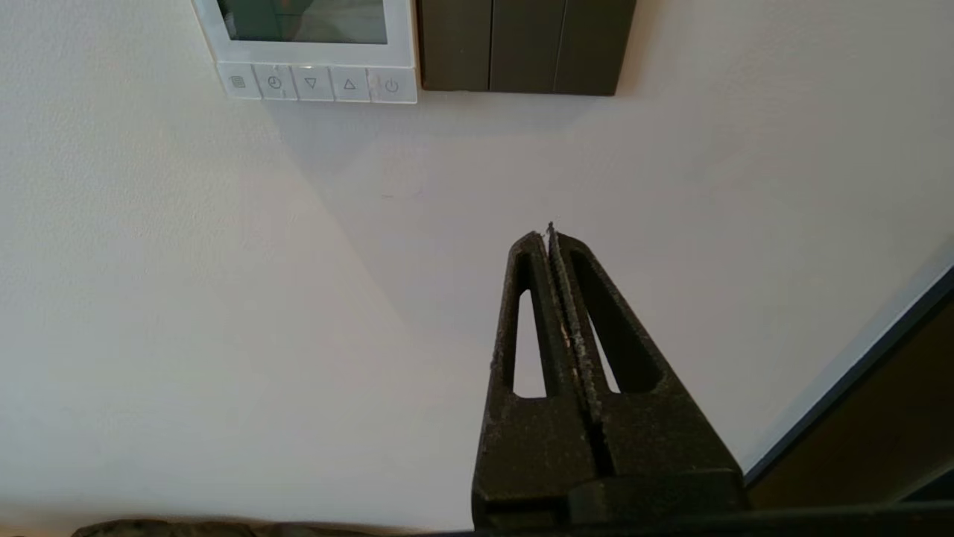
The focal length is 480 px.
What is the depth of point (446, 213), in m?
0.29
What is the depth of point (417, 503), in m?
0.58
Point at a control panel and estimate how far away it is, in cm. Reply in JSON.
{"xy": [314, 45], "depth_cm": 19.0}
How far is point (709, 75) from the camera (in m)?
0.23
